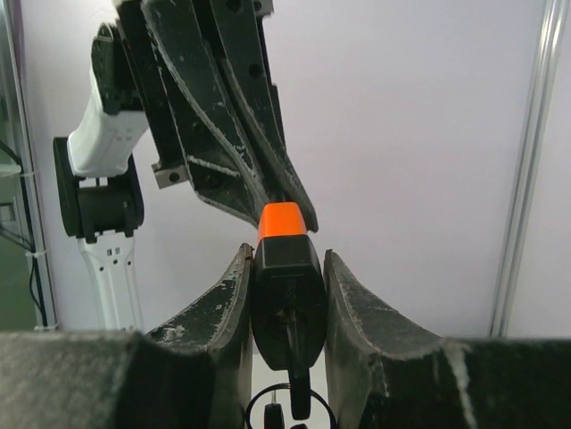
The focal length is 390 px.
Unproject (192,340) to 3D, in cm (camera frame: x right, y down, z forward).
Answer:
(-1.7, 2.3, 7.0)

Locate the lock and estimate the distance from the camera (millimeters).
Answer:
[286,286], 111 millimeters

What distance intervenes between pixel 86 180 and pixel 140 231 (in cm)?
31.0

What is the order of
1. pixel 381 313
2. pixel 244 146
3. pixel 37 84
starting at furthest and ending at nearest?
pixel 37 84 > pixel 244 146 > pixel 381 313

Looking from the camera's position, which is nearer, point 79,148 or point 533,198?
point 79,148

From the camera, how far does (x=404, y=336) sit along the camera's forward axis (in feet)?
0.23

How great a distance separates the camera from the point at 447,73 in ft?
2.52

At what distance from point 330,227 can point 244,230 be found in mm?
186

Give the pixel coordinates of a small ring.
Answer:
[286, 413]

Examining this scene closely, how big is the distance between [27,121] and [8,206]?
0.16m

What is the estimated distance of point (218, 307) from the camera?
0.299 ft

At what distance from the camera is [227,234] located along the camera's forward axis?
32.14 inches

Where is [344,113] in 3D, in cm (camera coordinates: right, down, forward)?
(12.0, -20.2, 77.3)

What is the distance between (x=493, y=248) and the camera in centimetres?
87.9

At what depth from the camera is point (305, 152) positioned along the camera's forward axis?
0.80 meters

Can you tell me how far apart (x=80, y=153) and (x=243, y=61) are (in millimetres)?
334

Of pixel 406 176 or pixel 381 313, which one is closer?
pixel 381 313

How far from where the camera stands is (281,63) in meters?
0.74

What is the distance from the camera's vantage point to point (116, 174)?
0.50m
